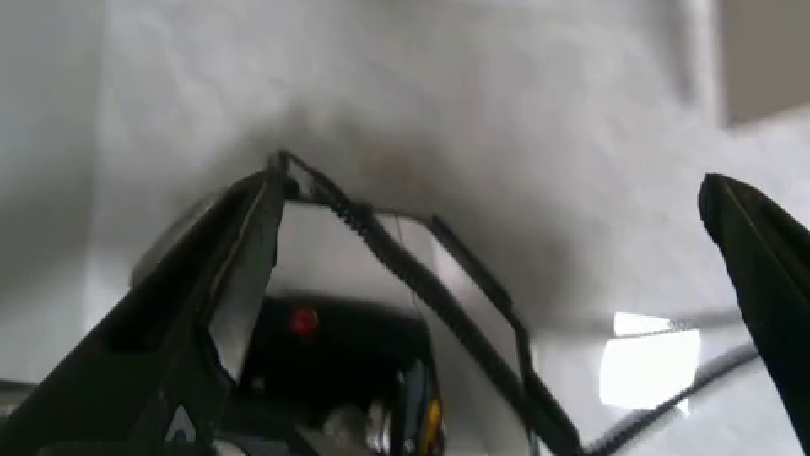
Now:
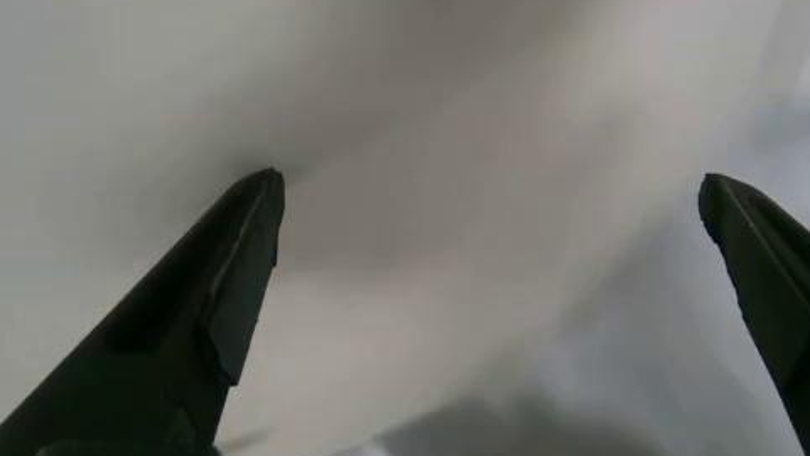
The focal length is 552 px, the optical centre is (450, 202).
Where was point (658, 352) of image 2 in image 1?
[578, 60]
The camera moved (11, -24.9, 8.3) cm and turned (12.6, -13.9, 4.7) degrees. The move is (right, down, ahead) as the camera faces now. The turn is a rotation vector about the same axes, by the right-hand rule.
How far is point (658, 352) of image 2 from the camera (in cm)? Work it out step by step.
Match in image 1: (578, 60)
Lens distortion: small
Without the rotation = (578, 60) rotated by (-12.6, 13.9, -4.7) degrees = (715, 162)
Disparity in y = 162 - 352 = -190 px
Pixels from centre = 162 - 202 = -40 px
Depth = (focal length * move down - pixels from centre * move ahead) / disparity = (552 * (-24.9) - (-40) * 8.3) / (-190) = (-13744.8 - (-332)) / (-190) = -13412.8 / (-190) = 70.6 cm
